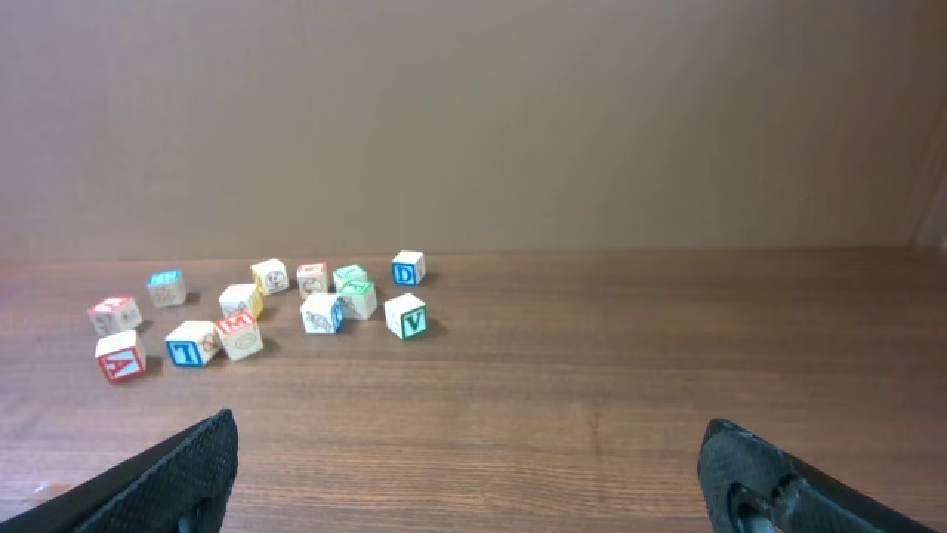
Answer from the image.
> Please say distance from gripper finger tip until the green-faced cube at pixel (406,310). Give it in centimeters.
36.2 cm.
> In this picture, how far from the camera is the red-and-white block at pixel (120,350), in centimeters?
41.5 cm.
> How far laterally do the gripper fingers have to travel to be aligned with the red-and-white block at pixel (120,350), in centimeters?
Left by 30.6 cm.
